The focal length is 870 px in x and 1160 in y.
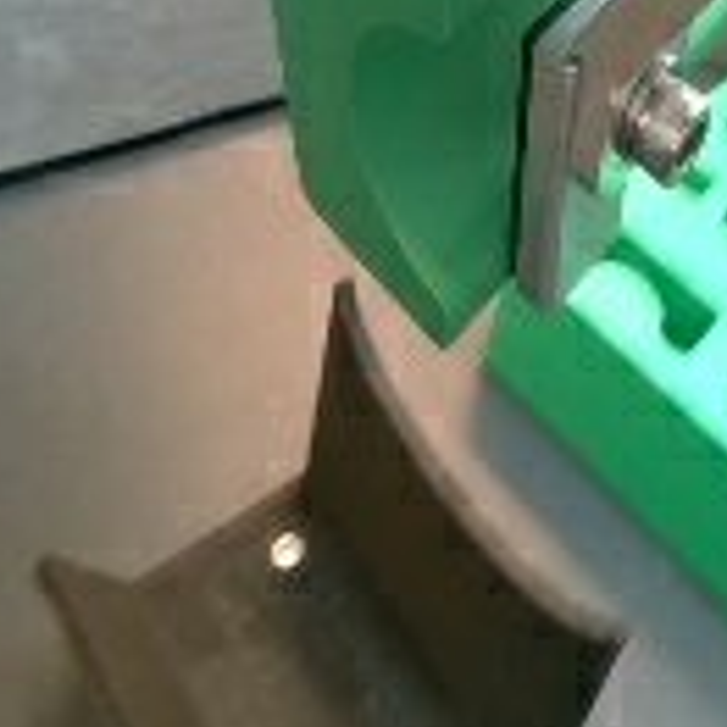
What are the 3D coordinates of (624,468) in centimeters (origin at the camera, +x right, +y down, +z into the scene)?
(10.6, 3.2, 34.6)

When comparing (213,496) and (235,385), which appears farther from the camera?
(235,385)

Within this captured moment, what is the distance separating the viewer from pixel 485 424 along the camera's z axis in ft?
1.194

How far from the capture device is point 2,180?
389 millimetres

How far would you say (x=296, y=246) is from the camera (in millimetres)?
405

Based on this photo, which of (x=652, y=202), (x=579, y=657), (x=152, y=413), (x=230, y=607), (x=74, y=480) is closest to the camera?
(x=579, y=657)

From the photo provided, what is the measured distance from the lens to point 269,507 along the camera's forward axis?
0.310m

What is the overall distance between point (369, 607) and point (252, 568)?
0.040 m

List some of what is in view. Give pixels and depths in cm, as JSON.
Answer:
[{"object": "fixture", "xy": [335, 707], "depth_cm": 27.2}]

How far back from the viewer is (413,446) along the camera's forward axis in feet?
0.880

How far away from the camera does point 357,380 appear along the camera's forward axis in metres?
0.280

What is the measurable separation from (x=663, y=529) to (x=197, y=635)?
0.184 meters

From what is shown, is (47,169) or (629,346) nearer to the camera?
(629,346)

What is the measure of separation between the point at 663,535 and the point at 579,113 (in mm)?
255

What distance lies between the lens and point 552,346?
353 millimetres

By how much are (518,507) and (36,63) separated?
25.7 cm

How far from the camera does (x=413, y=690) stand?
0.280 meters

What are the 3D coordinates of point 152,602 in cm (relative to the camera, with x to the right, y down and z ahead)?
(-6.6, 5.7, 28.1)
